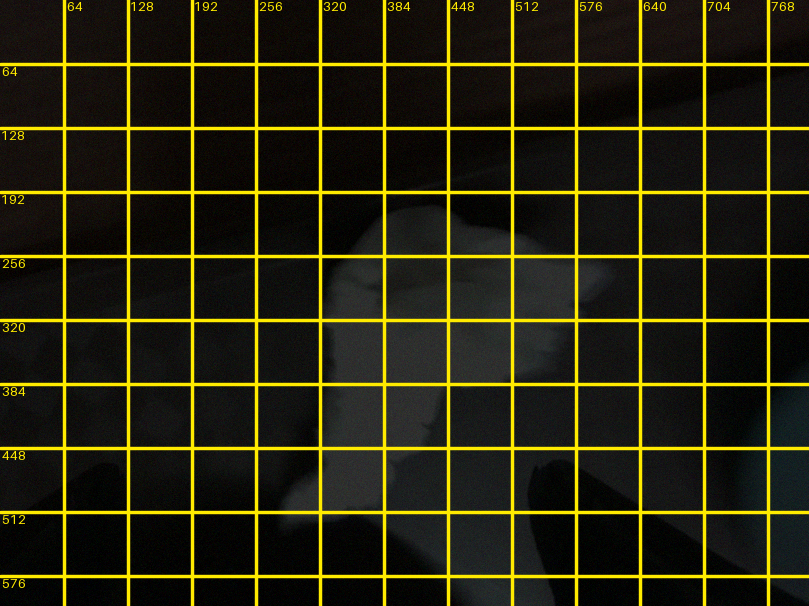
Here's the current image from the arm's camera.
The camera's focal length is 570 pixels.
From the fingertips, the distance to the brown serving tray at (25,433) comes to 0.126 m.
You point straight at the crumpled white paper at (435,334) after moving 0.029 m right and 0.000 m up.
